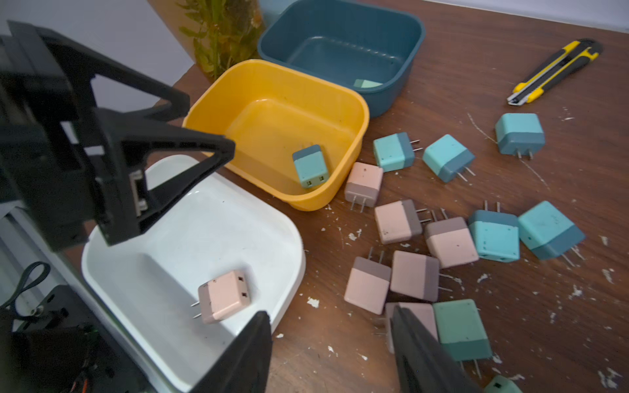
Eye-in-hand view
<question>If a push sent the teal plug located at (309, 160) sliding toward the teal-blue plug located at (521, 138), which direction would it head from the camera's viewpoint, right or left? Format: JSON</question>
<answer>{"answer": "right"}</answer>
<question>To crop the teal plug located at (309, 160) out of this picture while leaving the teal-blue plug located at (521, 138) in, which edge, right or left, should the crop come from? Format: JSON</question>
<answer>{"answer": "left"}</answer>
